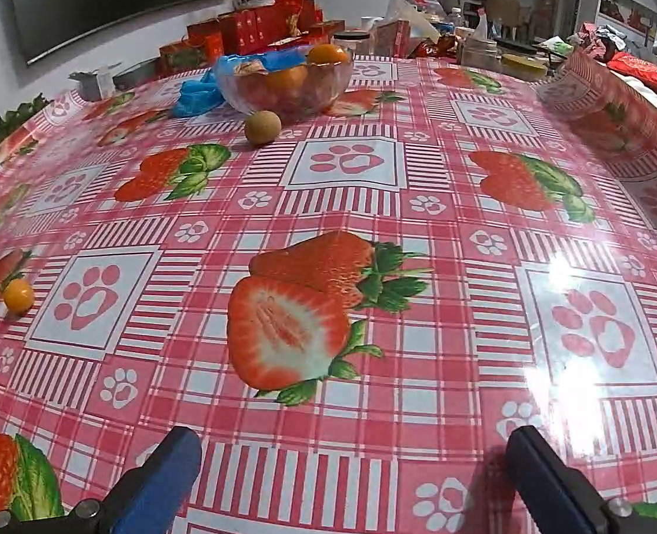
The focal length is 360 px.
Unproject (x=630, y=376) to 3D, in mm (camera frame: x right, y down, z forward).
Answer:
(132, 42, 111)

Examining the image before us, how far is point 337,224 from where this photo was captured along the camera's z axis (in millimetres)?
185

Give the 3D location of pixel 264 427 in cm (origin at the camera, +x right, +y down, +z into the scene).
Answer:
(-2.2, 5.3, 11.2)

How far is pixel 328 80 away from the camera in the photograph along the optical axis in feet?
0.93

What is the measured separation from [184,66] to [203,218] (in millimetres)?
2006

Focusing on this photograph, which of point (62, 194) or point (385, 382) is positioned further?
point (62, 194)

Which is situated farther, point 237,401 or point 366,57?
point 366,57

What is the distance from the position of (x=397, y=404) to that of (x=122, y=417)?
0.349 ft

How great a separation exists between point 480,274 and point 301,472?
0.377 feet

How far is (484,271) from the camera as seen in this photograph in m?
0.16

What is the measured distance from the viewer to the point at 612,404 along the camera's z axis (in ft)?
0.34

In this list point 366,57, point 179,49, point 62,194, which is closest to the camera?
point 62,194

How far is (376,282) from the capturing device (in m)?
0.15

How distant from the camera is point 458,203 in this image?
0.644 feet

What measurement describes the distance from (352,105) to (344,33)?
76.4 centimetres

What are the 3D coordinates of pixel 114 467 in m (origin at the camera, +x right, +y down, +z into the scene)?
(-0.081, 0.069, 0.101)

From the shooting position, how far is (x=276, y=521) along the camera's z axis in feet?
0.29

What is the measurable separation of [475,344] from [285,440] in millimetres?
80

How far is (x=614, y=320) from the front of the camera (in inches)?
5.23

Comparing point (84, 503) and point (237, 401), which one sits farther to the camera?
point (237, 401)

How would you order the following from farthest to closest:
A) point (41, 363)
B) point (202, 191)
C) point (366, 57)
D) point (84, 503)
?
point (366, 57)
point (202, 191)
point (41, 363)
point (84, 503)

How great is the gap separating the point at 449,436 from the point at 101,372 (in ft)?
0.47

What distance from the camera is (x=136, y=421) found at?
4.52 inches
